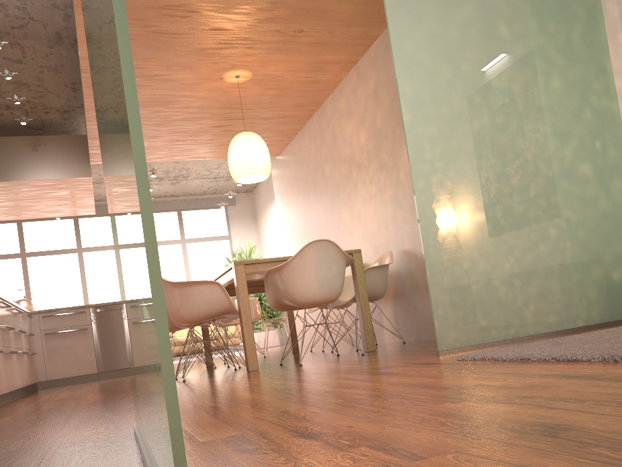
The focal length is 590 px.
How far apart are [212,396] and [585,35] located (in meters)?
3.20

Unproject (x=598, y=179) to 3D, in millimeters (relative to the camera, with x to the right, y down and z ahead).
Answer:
(1782, -329, 3714)

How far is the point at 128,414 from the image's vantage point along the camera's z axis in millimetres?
2427

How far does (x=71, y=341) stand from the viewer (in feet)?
22.2

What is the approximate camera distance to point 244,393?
2.63 meters

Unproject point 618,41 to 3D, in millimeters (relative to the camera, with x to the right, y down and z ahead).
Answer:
(2020, -1253, 4040)

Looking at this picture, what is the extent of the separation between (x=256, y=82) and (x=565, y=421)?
5.55 m

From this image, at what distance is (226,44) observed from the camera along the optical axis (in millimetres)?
5375

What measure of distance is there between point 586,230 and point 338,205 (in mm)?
3519

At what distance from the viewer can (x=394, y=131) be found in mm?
5494

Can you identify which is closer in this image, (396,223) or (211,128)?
(396,223)

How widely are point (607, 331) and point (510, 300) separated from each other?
571 millimetres

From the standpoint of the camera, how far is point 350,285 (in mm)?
5657

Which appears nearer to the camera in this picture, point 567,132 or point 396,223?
point 567,132

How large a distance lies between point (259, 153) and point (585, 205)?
306cm

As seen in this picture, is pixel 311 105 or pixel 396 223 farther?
pixel 311 105

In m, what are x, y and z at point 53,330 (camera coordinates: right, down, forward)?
(-2.95, 1.11, 6.74)

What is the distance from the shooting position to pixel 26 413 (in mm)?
3332

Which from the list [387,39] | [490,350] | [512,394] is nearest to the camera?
[512,394]

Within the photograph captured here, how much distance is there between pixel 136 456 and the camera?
55.4 inches

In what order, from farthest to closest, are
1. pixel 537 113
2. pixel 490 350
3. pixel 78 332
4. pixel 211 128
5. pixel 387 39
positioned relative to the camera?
pixel 211 128, pixel 78 332, pixel 387 39, pixel 537 113, pixel 490 350

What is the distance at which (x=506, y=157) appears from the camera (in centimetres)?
352

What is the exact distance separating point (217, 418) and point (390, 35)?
2.38 meters
